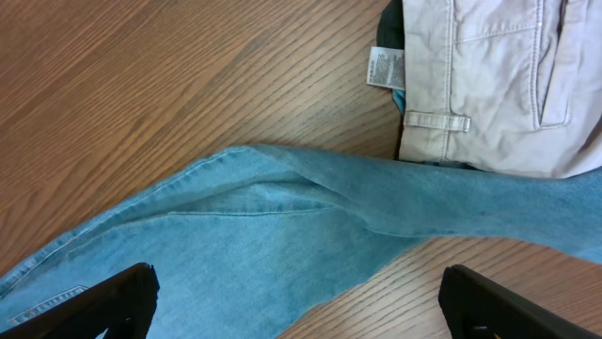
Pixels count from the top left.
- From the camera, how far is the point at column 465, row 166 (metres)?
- 0.270 metres
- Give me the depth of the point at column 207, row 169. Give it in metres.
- 0.351 metres
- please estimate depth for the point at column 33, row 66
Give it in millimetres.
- 366 millimetres
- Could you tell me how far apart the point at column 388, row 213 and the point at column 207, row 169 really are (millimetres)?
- 205 millimetres
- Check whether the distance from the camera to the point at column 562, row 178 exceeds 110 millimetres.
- yes
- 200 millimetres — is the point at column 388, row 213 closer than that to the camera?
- no
